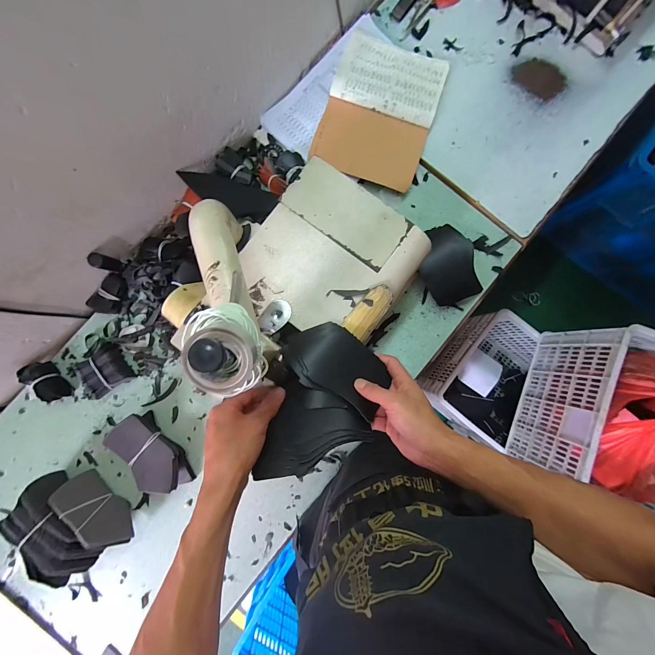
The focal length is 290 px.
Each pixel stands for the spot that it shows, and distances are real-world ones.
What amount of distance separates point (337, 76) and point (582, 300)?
1.422 metres

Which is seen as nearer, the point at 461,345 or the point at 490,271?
the point at 490,271

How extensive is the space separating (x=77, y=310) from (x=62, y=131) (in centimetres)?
29.4

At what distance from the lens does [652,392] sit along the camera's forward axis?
0.709 metres

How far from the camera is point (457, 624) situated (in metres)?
0.184

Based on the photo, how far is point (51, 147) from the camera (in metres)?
0.322

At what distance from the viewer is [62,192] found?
36.3cm

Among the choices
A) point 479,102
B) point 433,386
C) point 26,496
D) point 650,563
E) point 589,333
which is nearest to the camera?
point 650,563

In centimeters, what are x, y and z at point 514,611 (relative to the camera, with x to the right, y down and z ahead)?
(11.3, 17.2, 17.7)

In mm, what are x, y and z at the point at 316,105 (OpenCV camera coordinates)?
(-22, -425, 559)

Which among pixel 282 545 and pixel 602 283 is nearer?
pixel 282 545

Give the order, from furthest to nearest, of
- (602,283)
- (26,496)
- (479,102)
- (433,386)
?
(602,283)
(433,386)
(479,102)
(26,496)

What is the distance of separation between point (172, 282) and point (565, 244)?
1.494m

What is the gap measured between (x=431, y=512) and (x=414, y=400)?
11.2cm

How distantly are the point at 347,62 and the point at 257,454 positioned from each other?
68.9 cm

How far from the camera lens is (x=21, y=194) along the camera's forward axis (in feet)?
1.086

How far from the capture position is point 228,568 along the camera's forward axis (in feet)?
1.644

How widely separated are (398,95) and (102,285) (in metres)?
0.639

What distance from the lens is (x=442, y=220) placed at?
1.840ft

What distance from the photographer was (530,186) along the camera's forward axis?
0.564 m

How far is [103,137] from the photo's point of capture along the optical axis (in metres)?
0.354

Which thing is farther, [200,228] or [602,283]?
[602,283]

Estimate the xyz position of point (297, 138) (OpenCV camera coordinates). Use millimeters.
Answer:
(-58, -361, 557)
